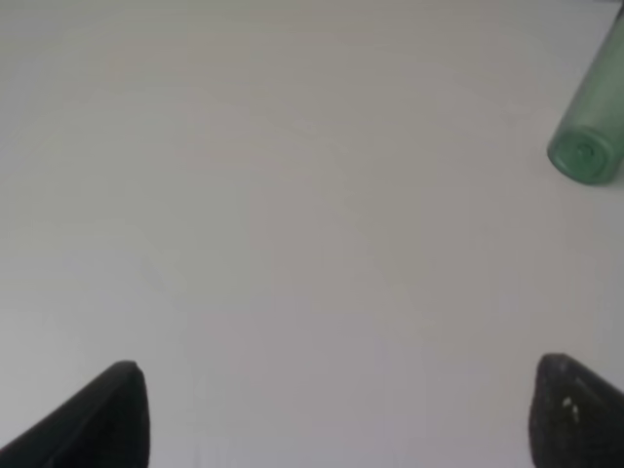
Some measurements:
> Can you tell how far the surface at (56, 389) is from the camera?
About 311 millimeters from the camera.
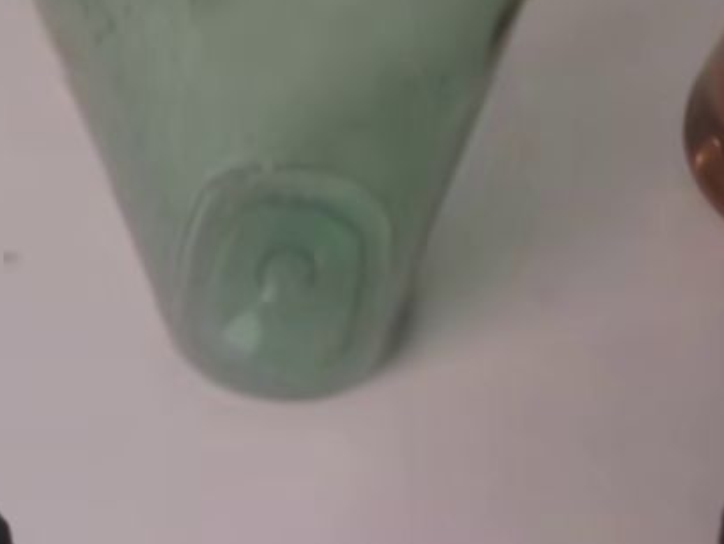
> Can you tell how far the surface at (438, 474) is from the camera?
About 239 millimeters from the camera.
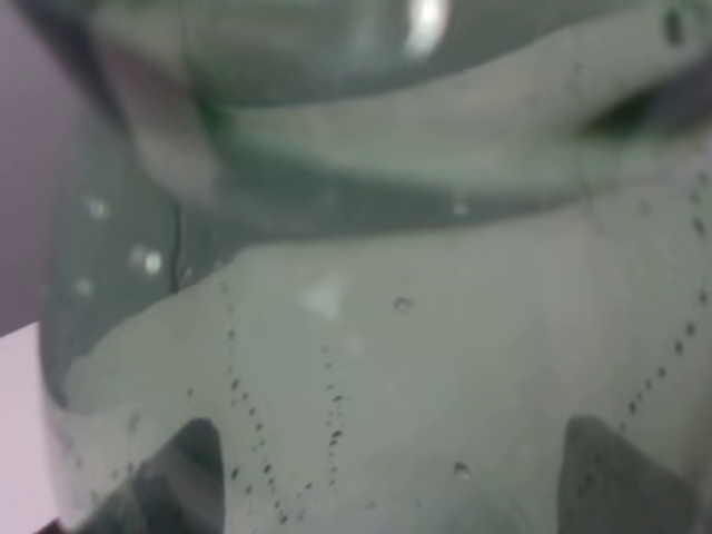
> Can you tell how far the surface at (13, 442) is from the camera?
About 254 millimeters from the camera.
